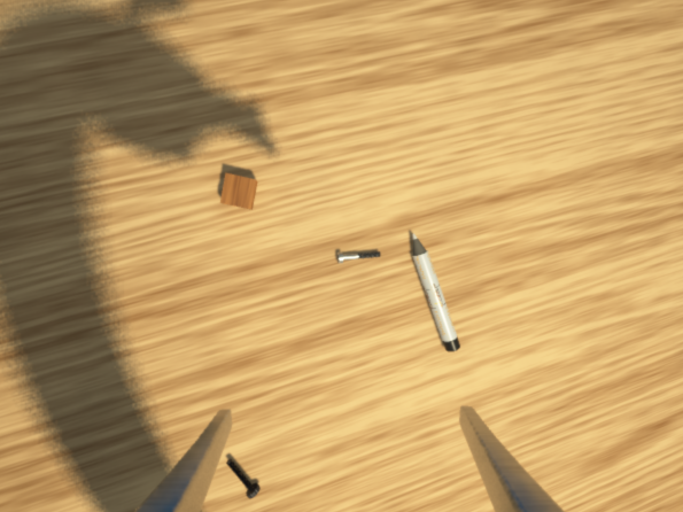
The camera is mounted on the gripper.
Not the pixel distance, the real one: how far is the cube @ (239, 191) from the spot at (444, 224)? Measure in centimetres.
It's about 21.2 centimeters.
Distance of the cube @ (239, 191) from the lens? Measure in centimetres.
Approximately 32.8 centimeters.
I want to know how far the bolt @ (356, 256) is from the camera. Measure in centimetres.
37.2 centimeters, roughly.
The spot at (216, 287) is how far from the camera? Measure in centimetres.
Looks like 35.9 centimeters.
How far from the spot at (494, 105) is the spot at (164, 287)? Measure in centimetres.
37.9 centimeters or so.
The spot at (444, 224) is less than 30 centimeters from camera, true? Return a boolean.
false
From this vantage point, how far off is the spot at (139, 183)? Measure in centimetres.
It's 33.7 centimeters away.
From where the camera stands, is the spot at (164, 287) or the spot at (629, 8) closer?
The spot at (164, 287).
